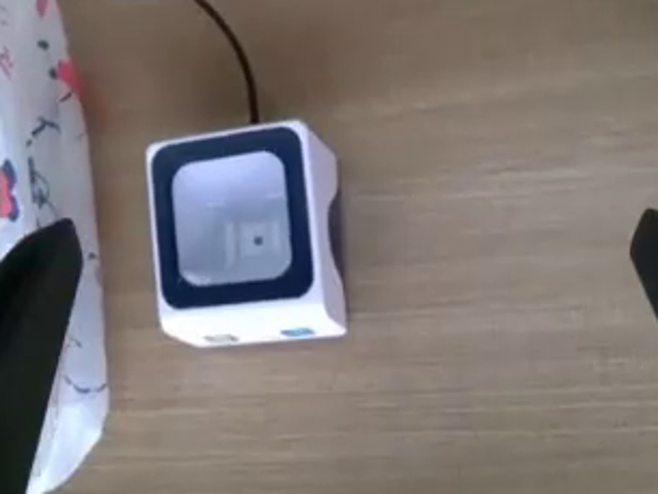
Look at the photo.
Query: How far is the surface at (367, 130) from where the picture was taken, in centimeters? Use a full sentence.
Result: From the viewpoint of this photo, the surface at (367, 130) is 42.9 centimeters away.
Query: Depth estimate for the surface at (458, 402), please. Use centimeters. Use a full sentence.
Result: The depth of the surface at (458, 402) is 38.3 centimeters.
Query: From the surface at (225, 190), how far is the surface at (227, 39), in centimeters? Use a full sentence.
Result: The distance from the surface at (225, 190) to the surface at (227, 39) is 14.2 centimeters.
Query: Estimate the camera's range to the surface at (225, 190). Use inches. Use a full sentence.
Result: In camera coordinates, the surface at (225, 190) has a depth of 14.7 inches.
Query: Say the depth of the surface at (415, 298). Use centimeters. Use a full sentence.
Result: The distance from the camera to the surface at (415, 298) is 40.0 centimeters.
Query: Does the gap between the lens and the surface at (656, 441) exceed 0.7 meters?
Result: no
